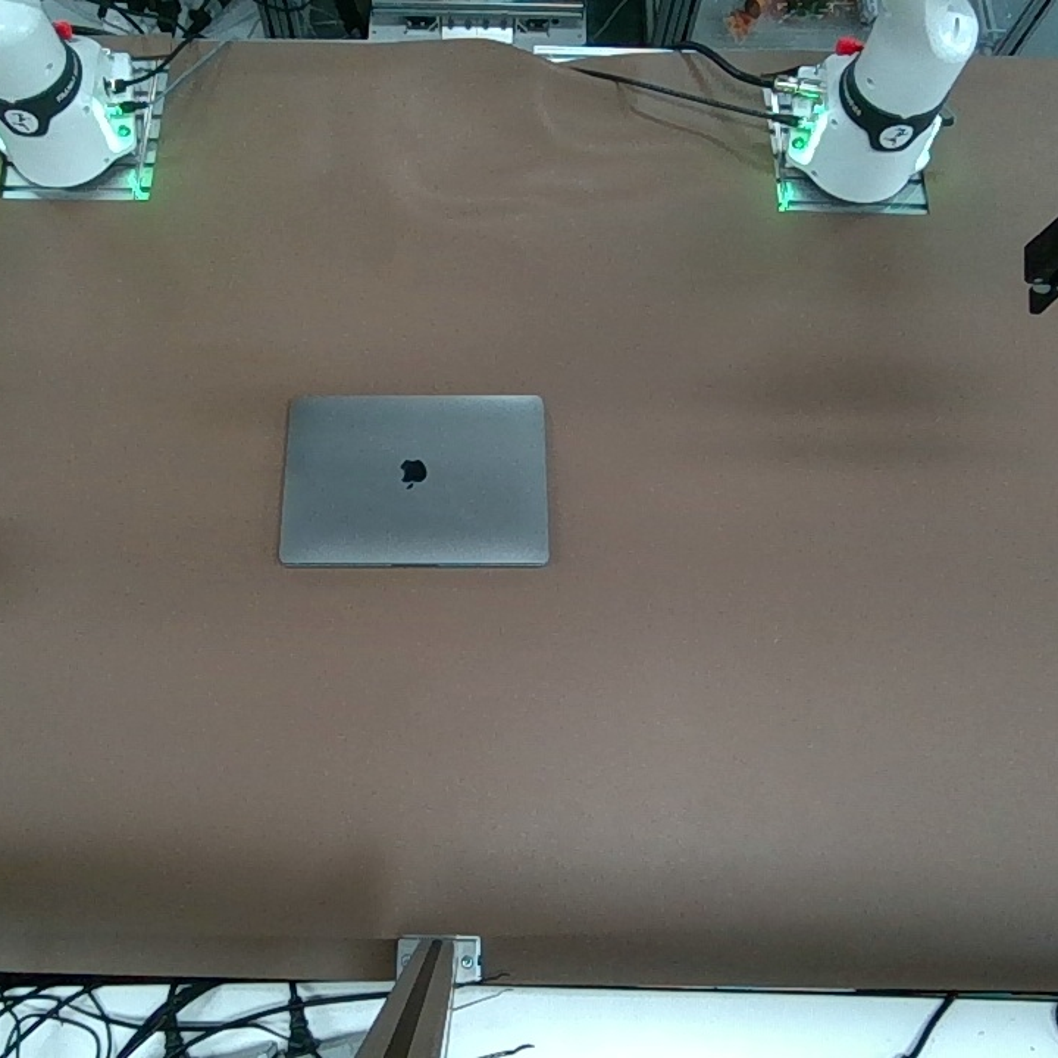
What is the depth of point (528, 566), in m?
1.087
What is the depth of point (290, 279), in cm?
121.3
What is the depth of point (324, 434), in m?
1.125
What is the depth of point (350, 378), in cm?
116.6
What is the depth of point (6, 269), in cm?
121.8
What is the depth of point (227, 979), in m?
0.962
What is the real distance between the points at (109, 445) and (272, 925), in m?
0.575
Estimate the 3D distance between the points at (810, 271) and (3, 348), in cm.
101.1
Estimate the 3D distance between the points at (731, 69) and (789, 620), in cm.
77.0
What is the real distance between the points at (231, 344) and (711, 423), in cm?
59.4
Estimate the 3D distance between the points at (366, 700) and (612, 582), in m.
0.304
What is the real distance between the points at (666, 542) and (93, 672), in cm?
65.7
